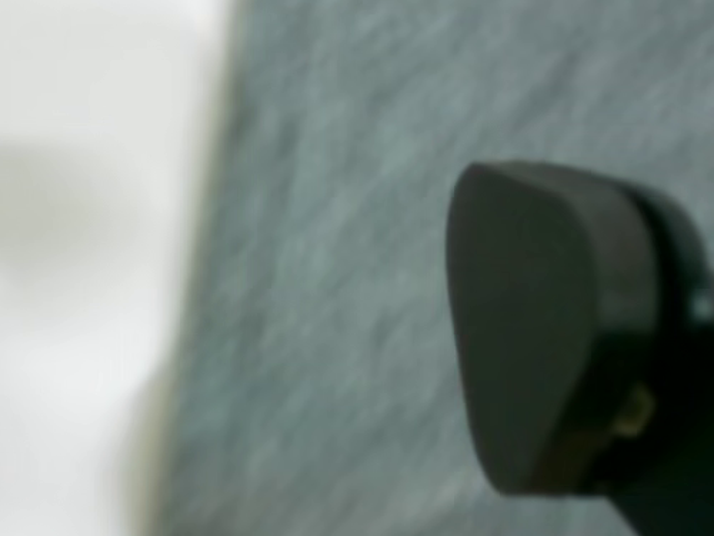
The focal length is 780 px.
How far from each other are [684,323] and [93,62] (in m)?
0.139

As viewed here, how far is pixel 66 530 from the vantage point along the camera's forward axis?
0.564ft

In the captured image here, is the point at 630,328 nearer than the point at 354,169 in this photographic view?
Yes

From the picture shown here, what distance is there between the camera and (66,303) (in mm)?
170

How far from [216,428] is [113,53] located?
8.9cm

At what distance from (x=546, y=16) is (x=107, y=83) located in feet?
0.323

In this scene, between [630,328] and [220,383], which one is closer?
[630,328]

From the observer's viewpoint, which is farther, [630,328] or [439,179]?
[439,179]

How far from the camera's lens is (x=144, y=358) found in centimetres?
17.3

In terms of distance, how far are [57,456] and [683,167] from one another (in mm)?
154

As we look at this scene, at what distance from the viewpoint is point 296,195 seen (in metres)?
0.176

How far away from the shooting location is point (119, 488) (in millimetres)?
173

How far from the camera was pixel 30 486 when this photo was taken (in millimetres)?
171

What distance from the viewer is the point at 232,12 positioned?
0.569 ft

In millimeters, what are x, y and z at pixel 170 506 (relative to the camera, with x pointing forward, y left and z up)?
(174, 43, -55)

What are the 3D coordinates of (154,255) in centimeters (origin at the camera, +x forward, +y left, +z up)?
(17.2, 4.6, 0.3)

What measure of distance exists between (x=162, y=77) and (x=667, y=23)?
11.1cm

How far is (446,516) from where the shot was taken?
0.181m

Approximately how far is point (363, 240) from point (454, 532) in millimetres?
68

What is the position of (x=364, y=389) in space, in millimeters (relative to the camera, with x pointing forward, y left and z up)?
(179, -1, -27)

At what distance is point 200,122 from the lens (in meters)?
0.173
